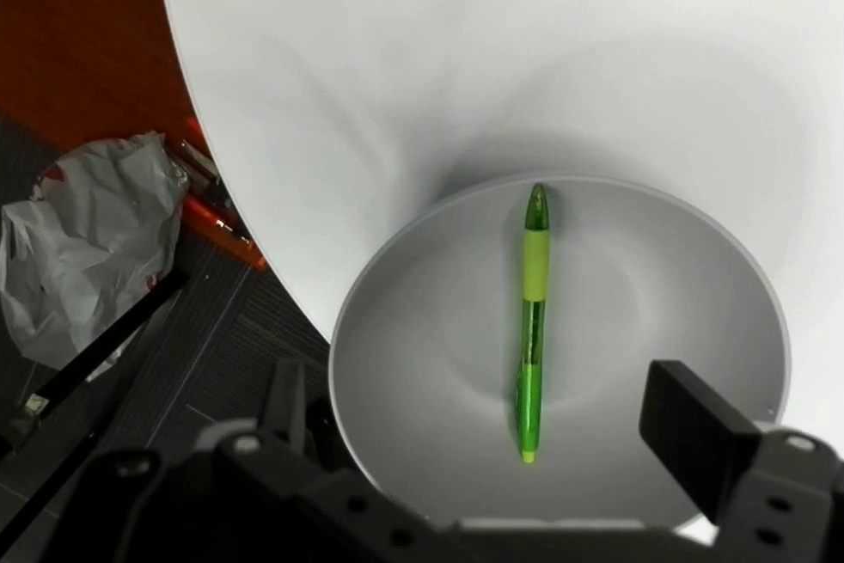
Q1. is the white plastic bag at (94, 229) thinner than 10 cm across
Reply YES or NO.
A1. NO

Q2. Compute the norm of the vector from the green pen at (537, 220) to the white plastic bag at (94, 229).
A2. That's roughly 77.3 cm.

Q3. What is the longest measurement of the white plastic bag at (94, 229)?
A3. around 34.6 cm

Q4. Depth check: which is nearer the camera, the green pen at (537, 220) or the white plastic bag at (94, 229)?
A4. That's the green pen.

